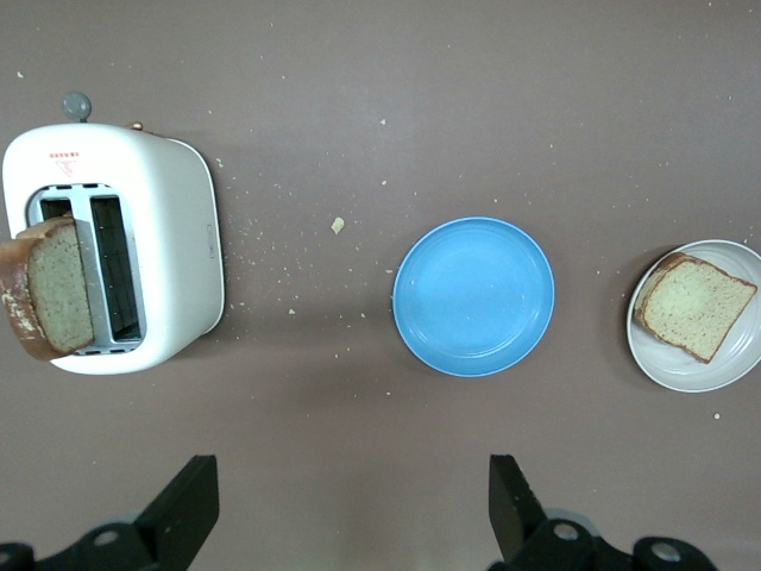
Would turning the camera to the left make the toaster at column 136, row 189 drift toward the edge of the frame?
No
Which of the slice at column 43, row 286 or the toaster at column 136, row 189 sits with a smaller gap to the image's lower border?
The slice
